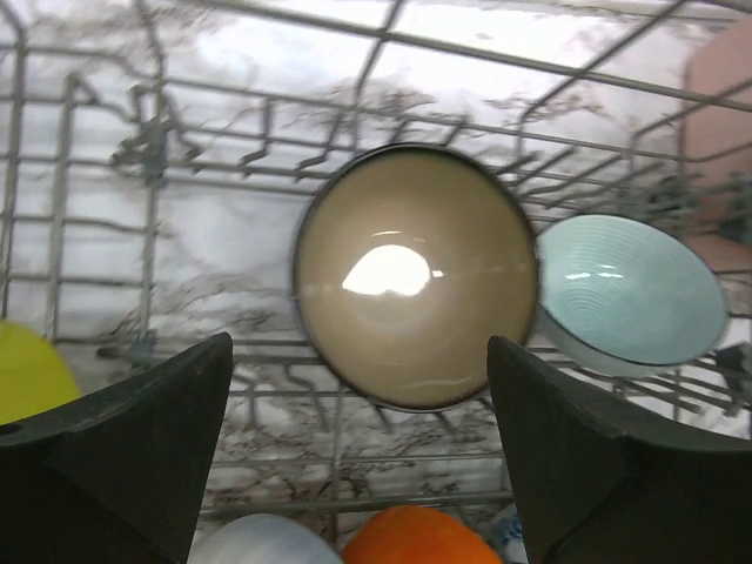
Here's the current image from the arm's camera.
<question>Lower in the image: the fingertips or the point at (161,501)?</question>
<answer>The point at (161,501).</answer>
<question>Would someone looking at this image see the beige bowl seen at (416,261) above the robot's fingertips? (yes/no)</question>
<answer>Yes.</answer>
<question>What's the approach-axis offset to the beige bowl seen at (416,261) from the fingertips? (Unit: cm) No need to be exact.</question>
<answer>9 cm.</answer>
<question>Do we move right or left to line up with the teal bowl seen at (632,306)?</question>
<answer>Right.</answer>
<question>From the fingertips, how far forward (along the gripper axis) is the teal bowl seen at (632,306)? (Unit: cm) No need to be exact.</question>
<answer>10 cm.</answer>
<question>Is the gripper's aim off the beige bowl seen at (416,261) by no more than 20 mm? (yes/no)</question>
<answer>No.</answer>
